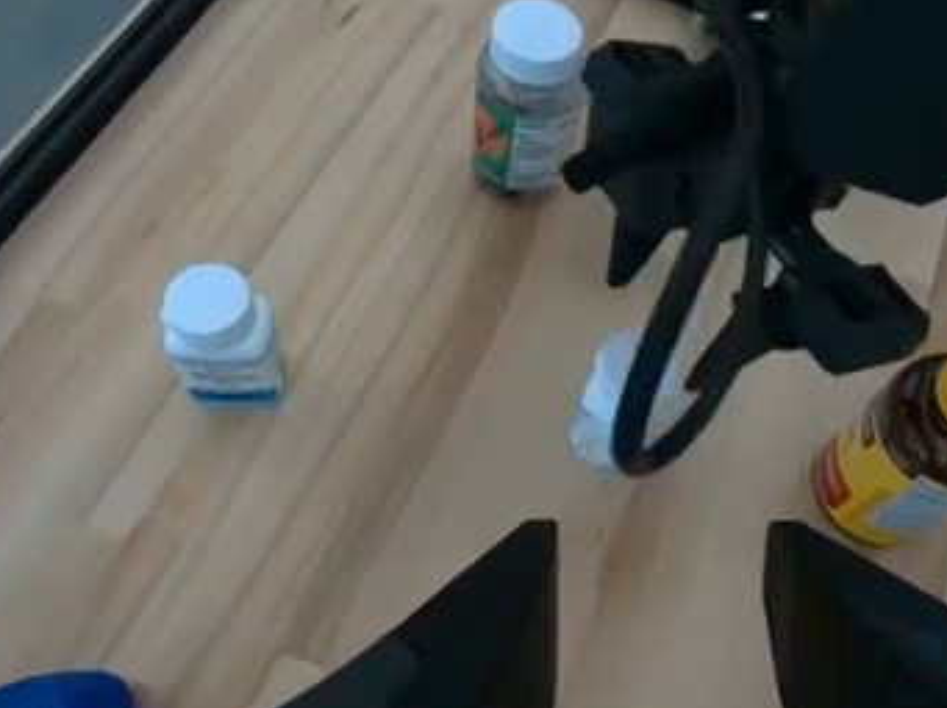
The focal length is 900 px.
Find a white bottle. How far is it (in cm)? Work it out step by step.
Position in the image: (218, 331)
Edges: (165, 335), (273, 335)
Apparent size = 273 - 165 = 108 px
Actual size ≈ 4.9 cm
Distance = focal length * actual size / apparent size = 900 * 4.9 / 108 = 40.8 cm
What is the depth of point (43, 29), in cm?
166.4
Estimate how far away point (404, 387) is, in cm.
51.0
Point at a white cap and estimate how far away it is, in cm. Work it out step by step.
Position in the image: (534, 45)
Edges: (490, 41), (581, 41)
Apparent size = 581 - 490 = 91 px
Actual size ≈ 5.0 cm
Distance = focal length * actual size / apparent size = 900 * 5.0 / 91 = 49.5 cm
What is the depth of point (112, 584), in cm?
43.9
